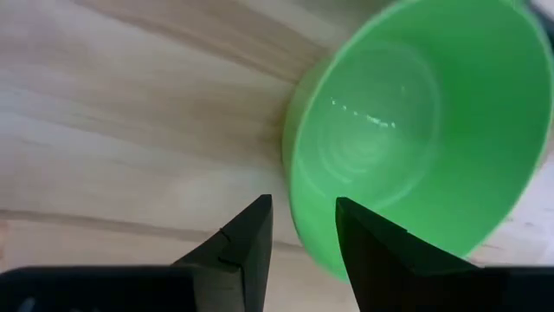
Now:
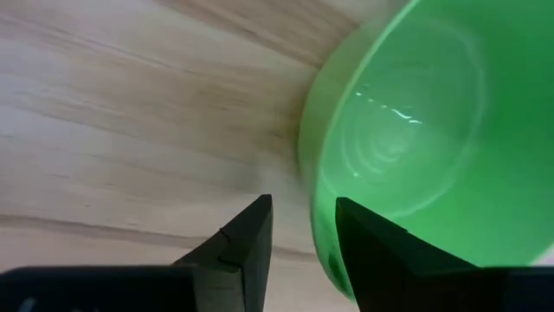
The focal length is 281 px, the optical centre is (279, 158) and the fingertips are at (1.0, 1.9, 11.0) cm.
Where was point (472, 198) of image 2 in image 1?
[436, 192]
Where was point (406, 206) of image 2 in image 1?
[380, 201]
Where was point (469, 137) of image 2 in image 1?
[431, 139]
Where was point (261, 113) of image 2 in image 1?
[249, 122]
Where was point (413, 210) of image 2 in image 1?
[386, 204]
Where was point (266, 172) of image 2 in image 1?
[256, 173]
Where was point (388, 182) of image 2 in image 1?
[362, 180]
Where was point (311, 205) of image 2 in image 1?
[290, 200]
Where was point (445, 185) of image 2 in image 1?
[411, 182]
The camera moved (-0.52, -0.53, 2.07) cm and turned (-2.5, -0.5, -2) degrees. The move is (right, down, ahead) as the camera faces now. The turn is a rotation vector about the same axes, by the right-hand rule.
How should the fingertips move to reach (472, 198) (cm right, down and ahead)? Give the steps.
Match in image 1: (436, 192)
Lens distortion: small
Corrected for the turn = (436, 192) rotated by (2.5, 0.5, 2) degrees = (437, 185)
Disparity in x = 437 - 472 = -35 px
Pixels from centre = 437 - 279 = 158 px
Depth = (focal length * move right - pixels from centre * move ahead) / disparity = (281 * (-0.52) - 158 * 2.07) / (-35) = (-146.12 - 327.06) / (-35) = -473.18 / (-35) = 13.5 cm
Right of the camera = (x - centre x) * depth / focal length = (472 - 279) * 13.5 / 281 = 9.3 cm
Down from the camera = (y - centre y) * depth / focal length = (198 - 158) * 13.5 / 281 = 1.9 cm
Offset = (right, down, depth) - fingertips = (9.3, 1.9, 13.5) - (1.0, 1.9, 11.0) = (8.3, 0.0, 2.5) cm
Between the fingers? no
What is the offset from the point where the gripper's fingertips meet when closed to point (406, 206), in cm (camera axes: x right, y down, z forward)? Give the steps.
Match in image 1: (380, 201)
Lens distortion: small
Corrected for the turn = (380, 201) rotated by (2.5, 0.5, 2) degrees = (381, 192)
Disparity in x = 381 - 406 = -25 px
Pixels from centre = 381 - 279 = 102 px
Depth = (focal length * move right - pixels from centre * move ahead) / disparity = (281 * (-0.52) - 102 * 2.07) / (-25) = (-146.12 - 211.14) / (-25) = -357.26 / (-25) = 14.3 cm
Right of the camera = (x - centre x) * depth / focal length = (406 - 279) * 14.3 / 281 = 6.5 cm
Down from the camera = (y - centre y) * depth / focal length = (206 - 158) * 14.3 / 281 = 2.4 cm
Offset = (right, down, depth) - fingertips = (6.5, 2.4, 14.3) - (1.0, 1.9, 11.0) = (5.5, 0.5, 3.3) cm
Between the fingers? no
